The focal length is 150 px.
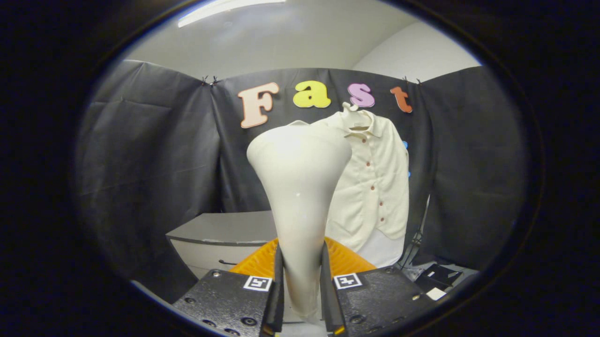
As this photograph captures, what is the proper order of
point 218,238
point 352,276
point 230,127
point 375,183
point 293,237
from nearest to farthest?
1. point 352,276
2. point 293,237
3. point 218,238
4. point 375,183
5. point 230,127

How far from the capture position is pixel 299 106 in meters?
0.806

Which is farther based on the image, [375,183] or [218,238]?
[375,183]

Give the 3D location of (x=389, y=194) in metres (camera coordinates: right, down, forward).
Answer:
(0.327, 0.086, 0.509)

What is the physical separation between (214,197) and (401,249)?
0.946m

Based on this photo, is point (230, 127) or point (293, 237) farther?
point (230, 127)

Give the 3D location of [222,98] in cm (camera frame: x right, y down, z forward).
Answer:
(-49.2, -53.9, 74.2)

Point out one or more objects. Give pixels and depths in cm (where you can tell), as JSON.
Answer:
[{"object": "pale hanger", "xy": [352, 108]}, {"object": "light grey counter", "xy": [225, 229], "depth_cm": 42.5}]

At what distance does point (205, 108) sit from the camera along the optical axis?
68.1 centimetres

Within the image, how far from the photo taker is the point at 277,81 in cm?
78.1

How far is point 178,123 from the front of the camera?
20.93 inches

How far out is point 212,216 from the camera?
0.568 metres

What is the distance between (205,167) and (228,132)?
0.265 metres

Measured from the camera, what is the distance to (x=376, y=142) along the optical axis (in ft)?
1.693

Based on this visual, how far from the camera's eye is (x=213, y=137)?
28.40 inches

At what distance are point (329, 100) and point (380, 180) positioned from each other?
0.638 metres

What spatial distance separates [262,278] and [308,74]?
1.105 metres

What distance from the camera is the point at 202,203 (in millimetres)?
619
